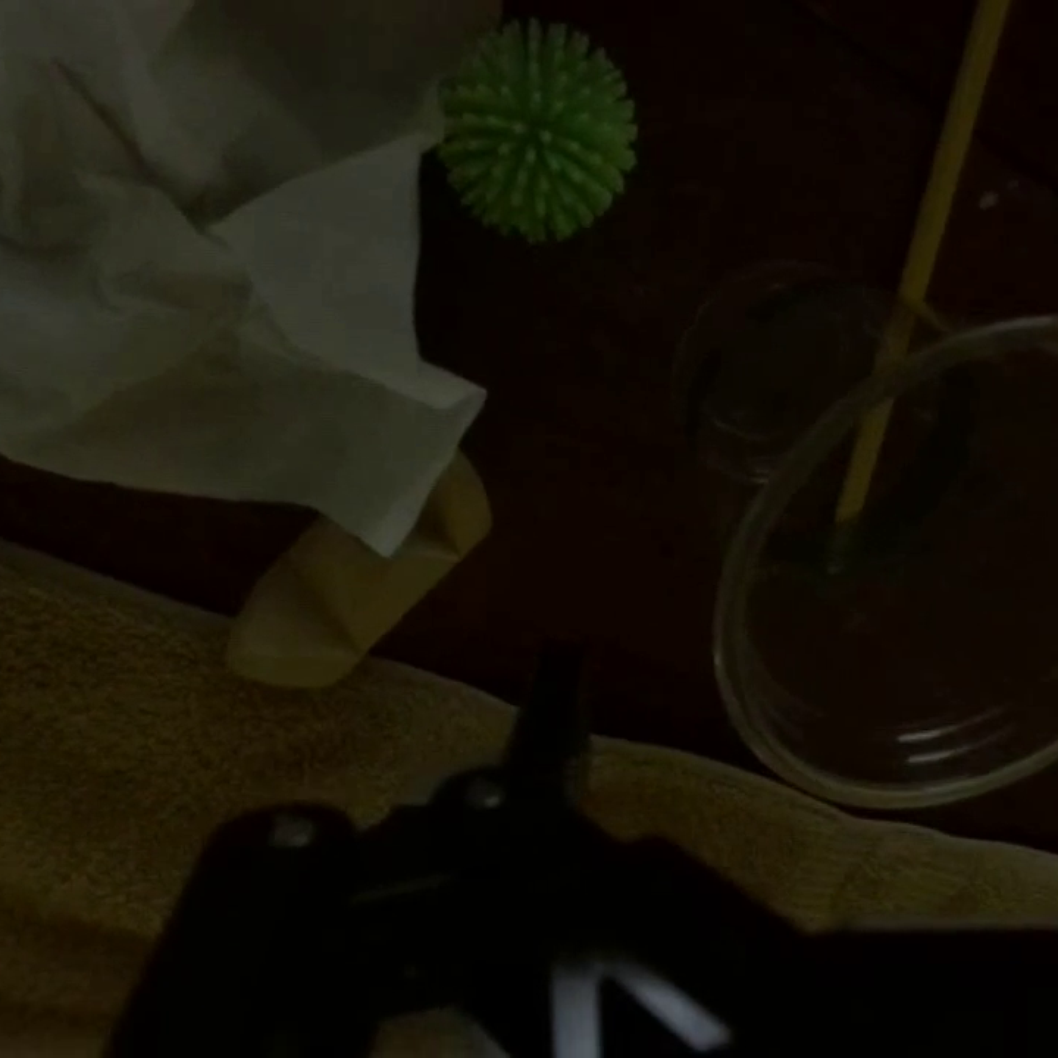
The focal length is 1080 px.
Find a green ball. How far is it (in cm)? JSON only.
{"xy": [538, 134], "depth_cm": 19.8}
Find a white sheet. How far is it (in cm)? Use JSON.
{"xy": [88, 279], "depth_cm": 20.1}
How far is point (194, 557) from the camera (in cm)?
25.1
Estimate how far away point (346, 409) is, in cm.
23.0
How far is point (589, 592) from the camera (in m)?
0.286
